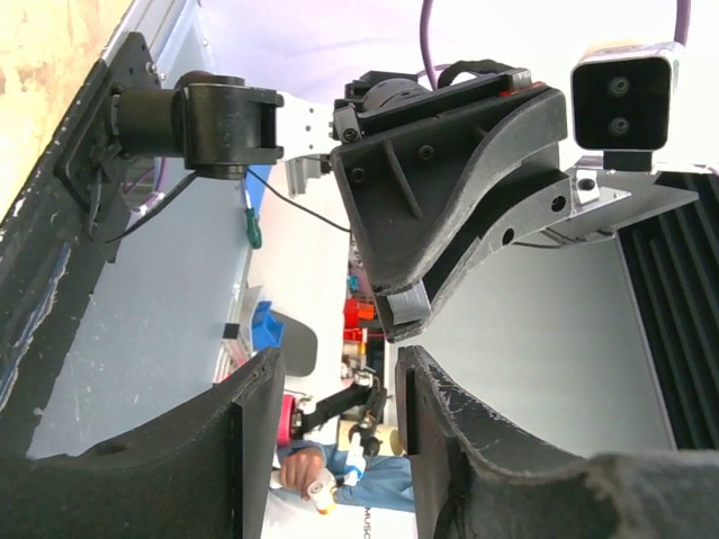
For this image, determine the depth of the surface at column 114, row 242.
Approximately 0.467 m
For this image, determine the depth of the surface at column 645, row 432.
Approximately 3.002 m
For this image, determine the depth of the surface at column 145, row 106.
Approximately 0.437 m
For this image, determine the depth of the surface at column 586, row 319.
Approximately 3.313 m
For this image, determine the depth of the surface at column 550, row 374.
Approximately 3.120 m
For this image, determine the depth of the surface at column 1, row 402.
Approximately 0.330 m
